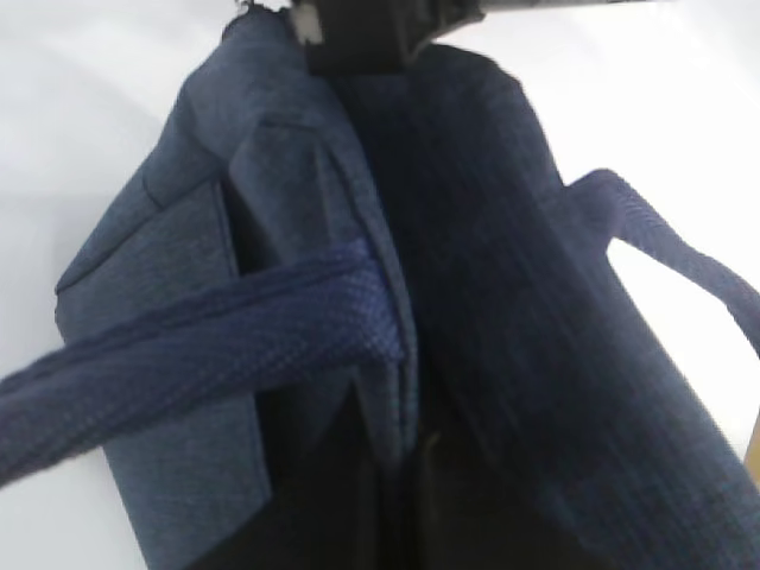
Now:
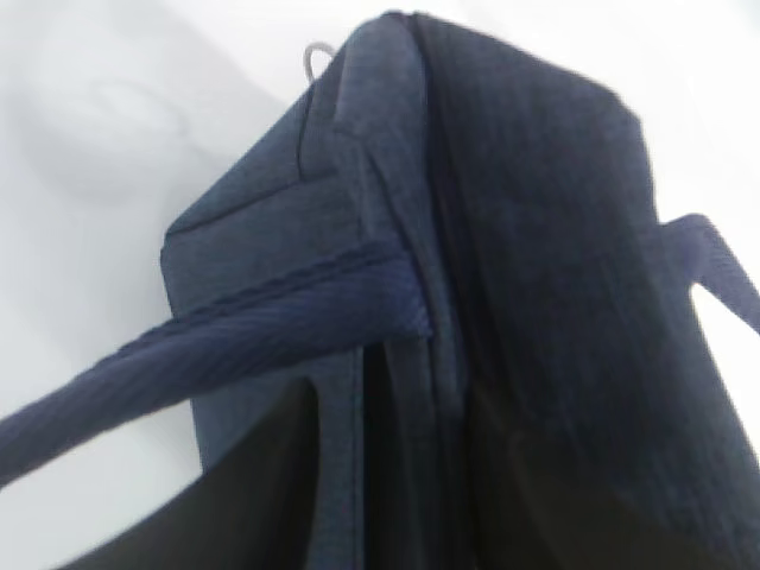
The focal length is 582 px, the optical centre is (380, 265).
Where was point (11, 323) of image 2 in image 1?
out of view
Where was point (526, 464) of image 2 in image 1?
on the gripper
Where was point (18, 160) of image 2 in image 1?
out of view
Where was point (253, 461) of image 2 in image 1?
on the gripper
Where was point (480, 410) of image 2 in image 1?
on the gripper
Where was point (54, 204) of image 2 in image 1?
out of view
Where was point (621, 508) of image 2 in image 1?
on the gripper
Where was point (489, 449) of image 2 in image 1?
on the gripper
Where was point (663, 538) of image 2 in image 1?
on the gripper
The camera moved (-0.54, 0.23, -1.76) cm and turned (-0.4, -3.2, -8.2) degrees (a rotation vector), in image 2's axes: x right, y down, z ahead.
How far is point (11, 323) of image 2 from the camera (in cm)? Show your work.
In image 1: out of view, so can't triangulate
Depth by eye ≈ 24.0 cm
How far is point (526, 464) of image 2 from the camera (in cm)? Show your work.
In image 1: it moves with the camera, so can't triangulate
Depth by eye ≈ 8.4 cm
